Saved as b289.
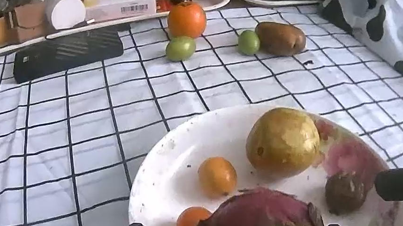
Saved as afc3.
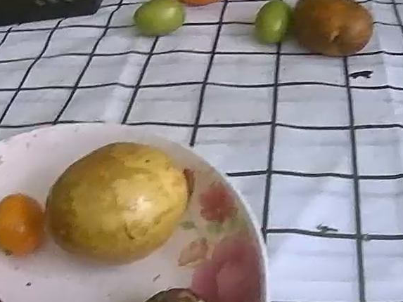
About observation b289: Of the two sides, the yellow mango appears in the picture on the right.
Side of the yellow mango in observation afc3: left.
